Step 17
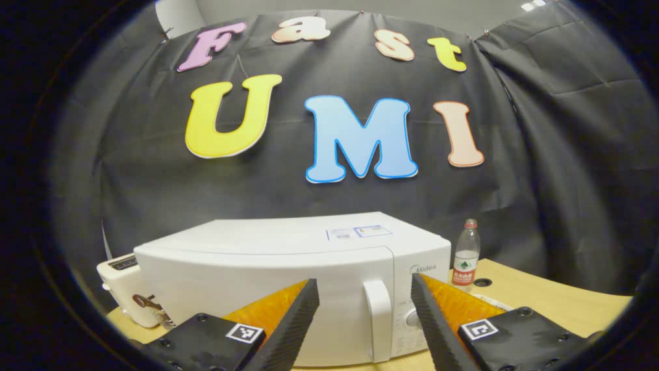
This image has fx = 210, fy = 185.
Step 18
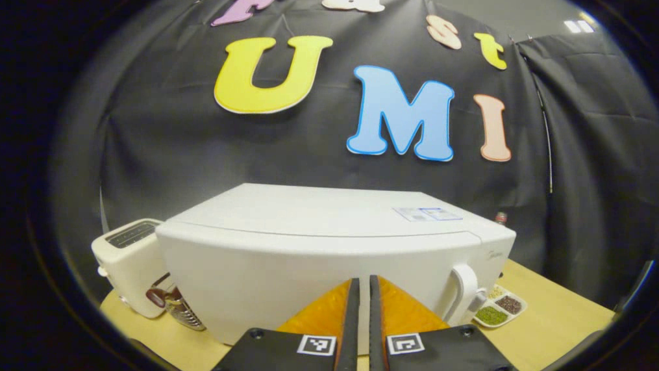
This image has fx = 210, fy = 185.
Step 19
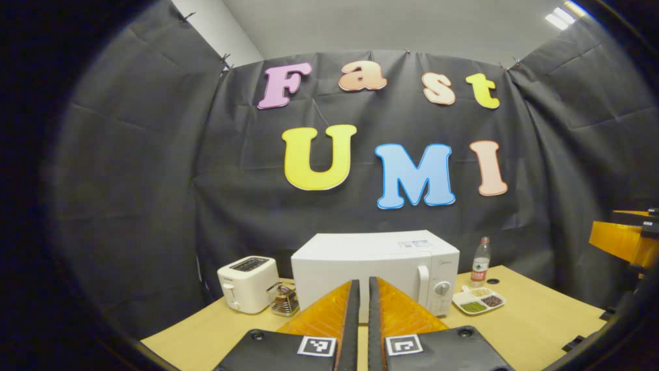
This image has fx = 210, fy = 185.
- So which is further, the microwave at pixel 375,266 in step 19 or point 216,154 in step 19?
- Point 216,154 in step 19, it's more distant.
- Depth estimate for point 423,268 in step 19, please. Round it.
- Estimated at 44 cm.
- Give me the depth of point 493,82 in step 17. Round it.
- 74 cm, roughly.
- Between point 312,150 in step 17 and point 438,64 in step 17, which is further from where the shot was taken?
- That would be point 438,64 in step 17.
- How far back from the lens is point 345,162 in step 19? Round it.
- Around 92 cm.
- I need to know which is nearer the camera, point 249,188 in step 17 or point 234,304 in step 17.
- Point 234,304 in step 17 is closer to the camera.
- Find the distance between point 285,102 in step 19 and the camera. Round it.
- Roughly 104 cm.
